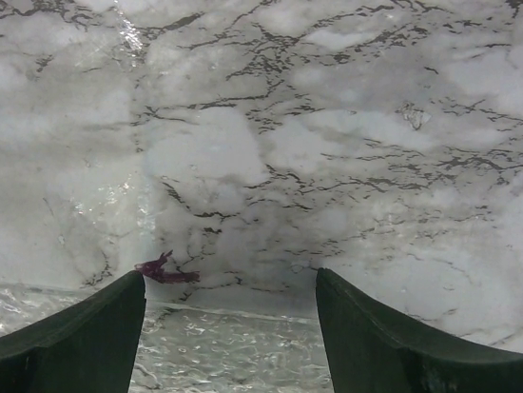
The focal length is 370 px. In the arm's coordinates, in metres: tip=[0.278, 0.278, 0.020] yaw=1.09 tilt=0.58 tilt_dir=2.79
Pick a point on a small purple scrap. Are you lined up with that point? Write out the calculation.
Small purple scrap: pixel (155, 270)
Going straight down, the gripper lands at: (231, 274)
Error right in the image ≈ -0.031 m
Error up in the image ≈ 0.002 m
Image right, in the arm's axes = (cos(yaw), sin(yaw)) = (cos(1.09), sin(1.09)) = (0.462, 0.887)
Image up, in the arm's axes = (-sin(yaw), cos(yaw)) = (-0.887, 0.462)
Move = error right × image right + error up × image up = -0.031 × (0.462, 0.887) + 0.002 × (-0.887, 0.462) = (-0.016, -0.027) m
Goal = tip + move = (0.278, 0.278) + (-0.016, -0.027) = (0.262, 0.251) m
Distance to move = √((-0.016)² + (-0.027)²) = 0.031 m
Lined up (within 0.02 m)? 0.031 ≥ 0.02, so no
